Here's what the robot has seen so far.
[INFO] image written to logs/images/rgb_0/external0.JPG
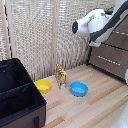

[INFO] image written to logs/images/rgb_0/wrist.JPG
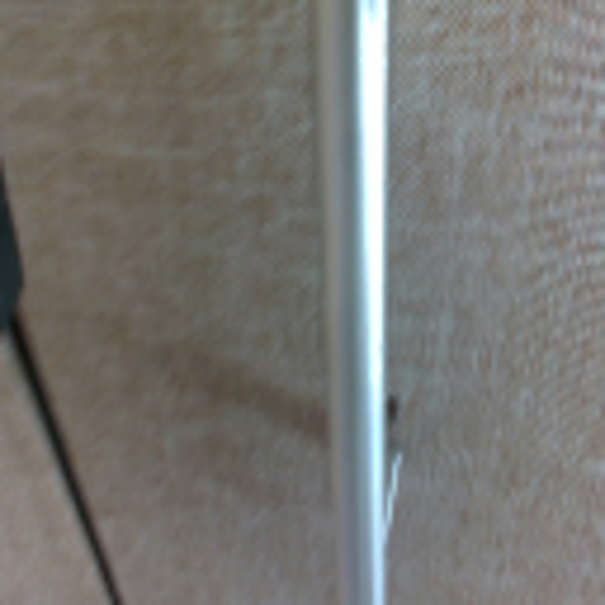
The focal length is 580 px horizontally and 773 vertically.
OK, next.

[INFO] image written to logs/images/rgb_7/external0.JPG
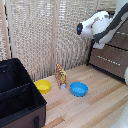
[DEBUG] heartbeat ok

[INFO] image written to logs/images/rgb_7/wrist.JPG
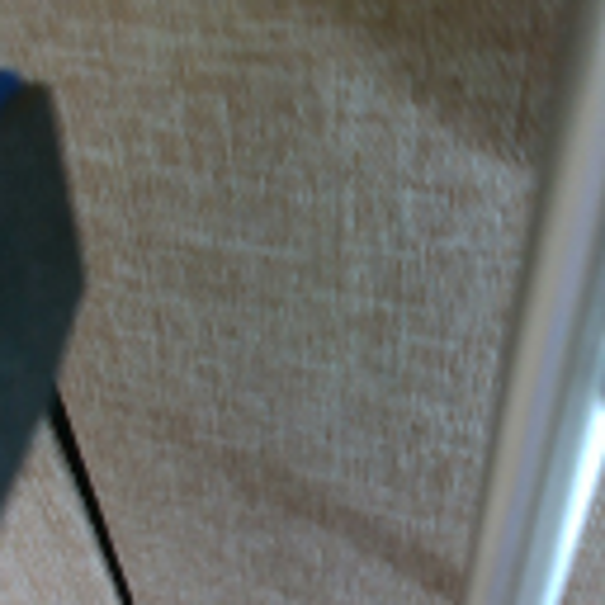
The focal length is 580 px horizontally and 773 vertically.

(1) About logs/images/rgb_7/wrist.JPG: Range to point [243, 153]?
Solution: 9.4 cm
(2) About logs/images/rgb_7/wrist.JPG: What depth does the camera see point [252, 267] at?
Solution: 10.4 cm
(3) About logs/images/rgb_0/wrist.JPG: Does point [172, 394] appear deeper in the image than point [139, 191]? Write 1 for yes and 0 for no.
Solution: 1
